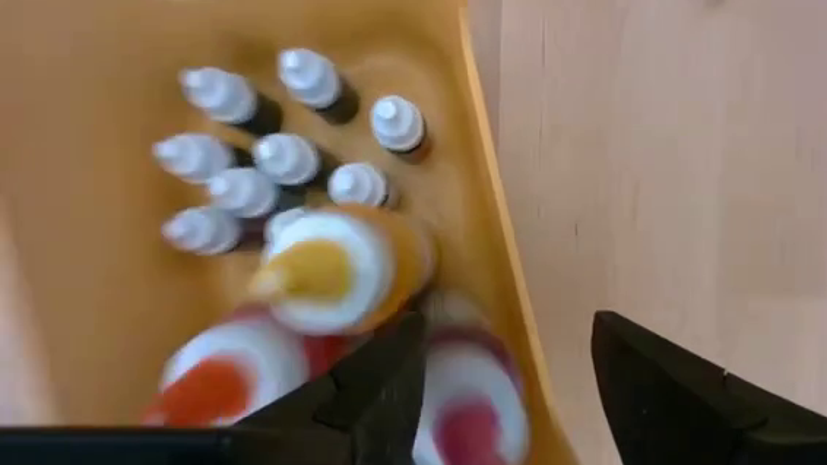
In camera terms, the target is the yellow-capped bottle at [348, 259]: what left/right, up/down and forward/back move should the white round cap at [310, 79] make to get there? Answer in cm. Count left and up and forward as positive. (-2.8, -6.2, -5.4)
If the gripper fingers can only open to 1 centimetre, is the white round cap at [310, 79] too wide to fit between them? Yes
